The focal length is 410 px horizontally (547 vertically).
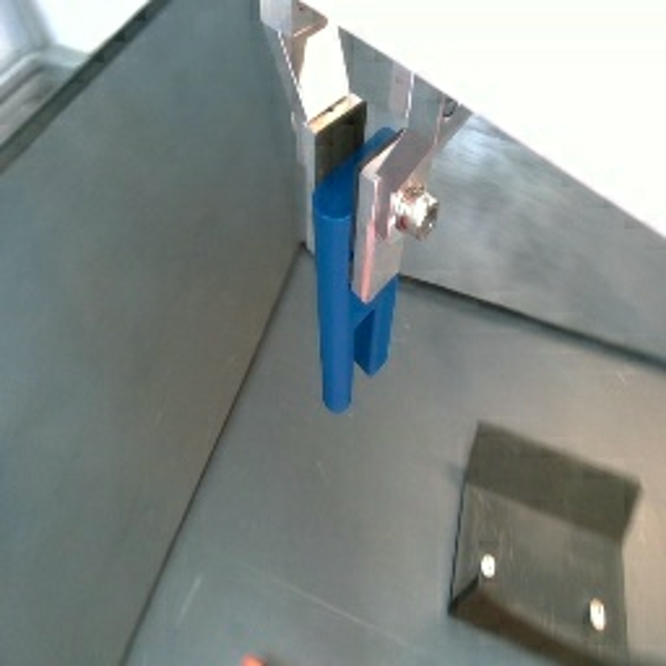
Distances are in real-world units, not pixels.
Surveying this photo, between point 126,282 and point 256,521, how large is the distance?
0.174 m

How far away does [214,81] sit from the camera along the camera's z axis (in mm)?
397

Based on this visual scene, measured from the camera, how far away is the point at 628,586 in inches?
11.81

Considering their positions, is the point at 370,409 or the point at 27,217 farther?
the point at 370,409

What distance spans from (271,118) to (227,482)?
0.959 ft

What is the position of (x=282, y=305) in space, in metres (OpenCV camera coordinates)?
(-0.045, -0.024, 0.425)

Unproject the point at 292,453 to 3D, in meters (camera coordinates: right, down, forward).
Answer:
(-0.028, 0.077, 0.352)

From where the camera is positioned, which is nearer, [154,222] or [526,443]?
[526,443]

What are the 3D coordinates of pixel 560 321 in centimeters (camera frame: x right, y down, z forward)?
(22.9, -1.1, 39.4)

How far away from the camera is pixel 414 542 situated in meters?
0.318

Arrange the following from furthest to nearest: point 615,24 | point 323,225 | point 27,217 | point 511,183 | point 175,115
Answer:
point 511,183, point 175,115, point 27,217, point 323,225, point 615,24

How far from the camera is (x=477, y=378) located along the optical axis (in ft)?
1.254

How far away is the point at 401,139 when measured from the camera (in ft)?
0.348

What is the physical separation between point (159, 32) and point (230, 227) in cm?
14.1

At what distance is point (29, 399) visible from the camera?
0.261 metres

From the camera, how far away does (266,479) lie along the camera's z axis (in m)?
0.342

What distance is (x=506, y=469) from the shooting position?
32.0cm

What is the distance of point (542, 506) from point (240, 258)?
306 millimetres

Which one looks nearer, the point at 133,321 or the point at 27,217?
the point at 27,217

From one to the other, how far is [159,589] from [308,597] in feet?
0.368

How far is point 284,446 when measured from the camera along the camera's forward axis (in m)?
0.356

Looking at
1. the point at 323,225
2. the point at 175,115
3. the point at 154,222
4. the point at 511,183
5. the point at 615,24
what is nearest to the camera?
the point at 615,24

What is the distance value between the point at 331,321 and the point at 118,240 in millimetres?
231
